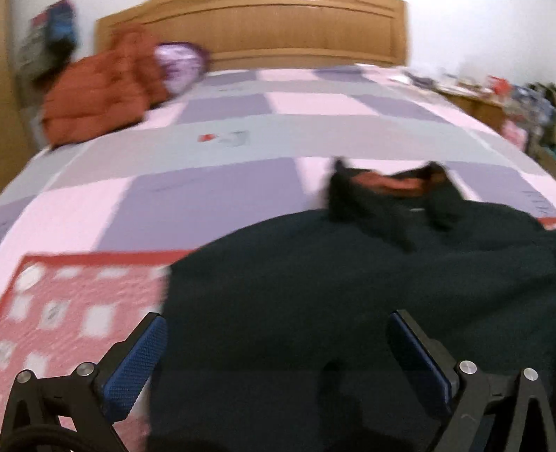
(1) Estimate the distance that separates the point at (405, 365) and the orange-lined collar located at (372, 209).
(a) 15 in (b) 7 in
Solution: b
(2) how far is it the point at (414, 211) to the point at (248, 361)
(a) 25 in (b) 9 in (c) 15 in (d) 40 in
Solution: b
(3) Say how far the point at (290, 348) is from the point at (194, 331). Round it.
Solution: 3 in
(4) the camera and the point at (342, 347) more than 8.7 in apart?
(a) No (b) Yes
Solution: a
